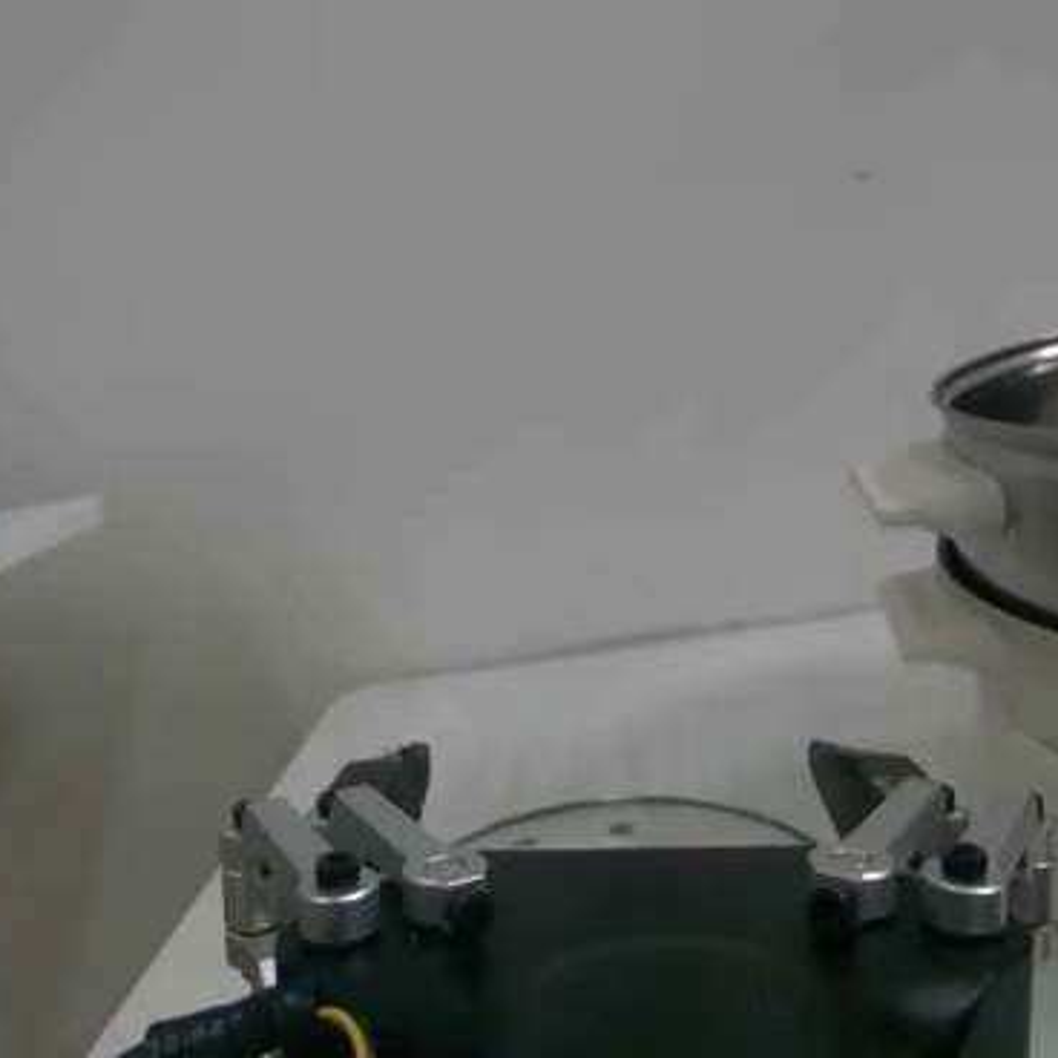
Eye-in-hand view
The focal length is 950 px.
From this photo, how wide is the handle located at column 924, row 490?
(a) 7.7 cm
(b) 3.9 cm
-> (b)
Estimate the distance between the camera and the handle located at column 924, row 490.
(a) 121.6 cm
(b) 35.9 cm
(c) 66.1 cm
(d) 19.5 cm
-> (b)
